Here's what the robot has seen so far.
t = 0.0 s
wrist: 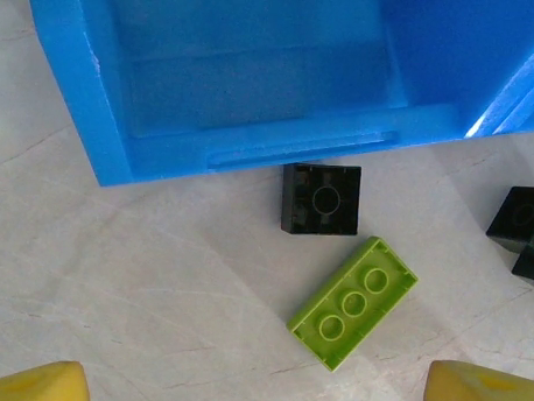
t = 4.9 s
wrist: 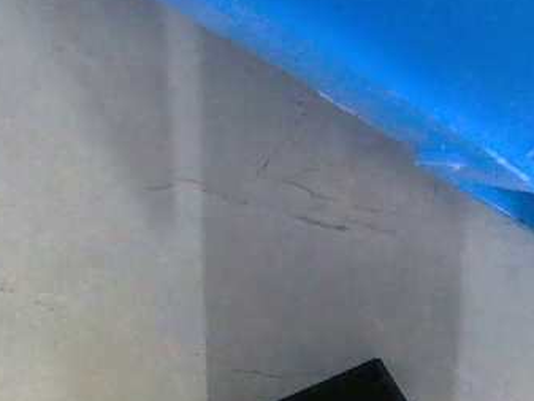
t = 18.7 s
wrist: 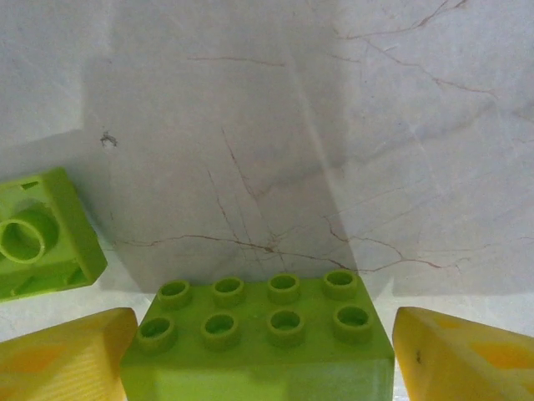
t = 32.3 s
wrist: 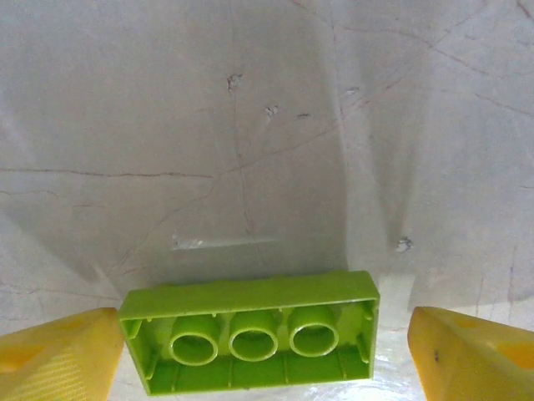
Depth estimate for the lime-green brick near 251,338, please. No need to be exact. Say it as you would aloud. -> ninety millimetres
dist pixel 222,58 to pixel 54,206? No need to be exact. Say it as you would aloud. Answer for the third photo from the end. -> thirty-four millimetres
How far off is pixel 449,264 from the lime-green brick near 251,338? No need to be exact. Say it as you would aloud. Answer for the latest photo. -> fifty-nine millimetres
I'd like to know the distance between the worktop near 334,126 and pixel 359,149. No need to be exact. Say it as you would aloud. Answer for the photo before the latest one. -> ten millimetres
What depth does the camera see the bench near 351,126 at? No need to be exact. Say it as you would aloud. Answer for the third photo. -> eighty-six millimetres
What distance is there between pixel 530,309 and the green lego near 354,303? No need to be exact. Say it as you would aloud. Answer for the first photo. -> one hundred thirteen millimetres
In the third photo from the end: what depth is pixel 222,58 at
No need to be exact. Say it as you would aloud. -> ninety-seven millimetres
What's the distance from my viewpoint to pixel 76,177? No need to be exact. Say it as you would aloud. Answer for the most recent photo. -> seventy-eight millimetres
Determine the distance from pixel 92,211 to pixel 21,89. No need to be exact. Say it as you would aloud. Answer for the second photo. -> twenty-one millimetres
